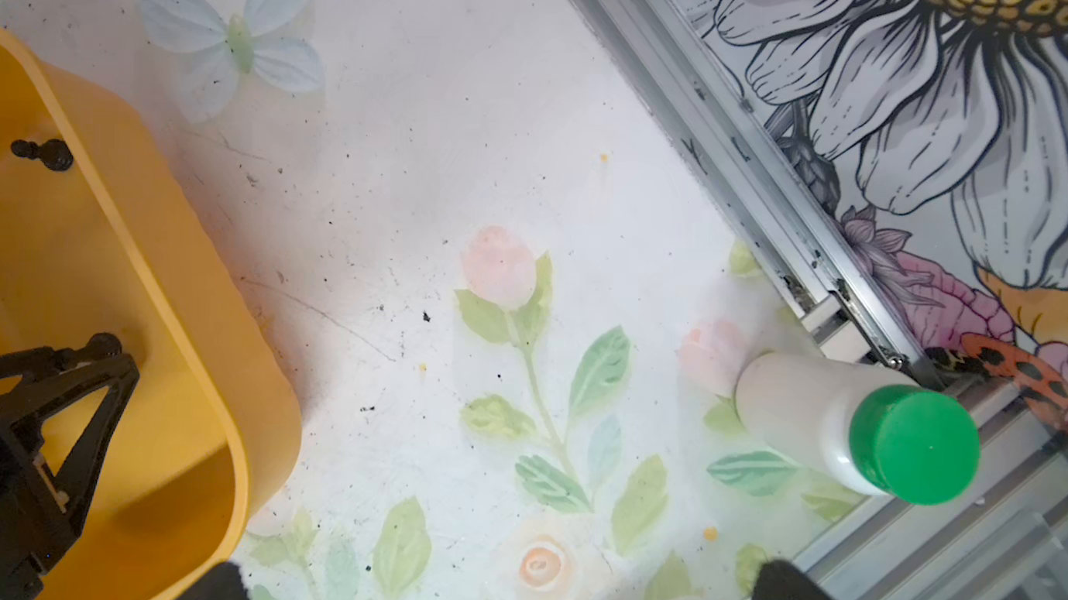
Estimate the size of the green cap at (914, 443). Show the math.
Real size ~ 3.8 cm
Edge pixels: (897, 496), (932, 391)
Size in pixels = sqrt((932 - 897)**2 + (496 - 391)**2) = 111 px
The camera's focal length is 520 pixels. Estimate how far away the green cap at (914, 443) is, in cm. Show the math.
Depth = focal length * real size / size in pixels = 520 * 3.8 / 111 = 17.8 cm
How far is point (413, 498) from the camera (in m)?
0.297
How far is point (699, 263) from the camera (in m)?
0.300
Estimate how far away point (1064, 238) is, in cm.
22.4
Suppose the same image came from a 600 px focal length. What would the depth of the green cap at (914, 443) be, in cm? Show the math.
Depth = focal length * real size / size in pixels = 600 * 3.8 / 111 = 20.5 cm
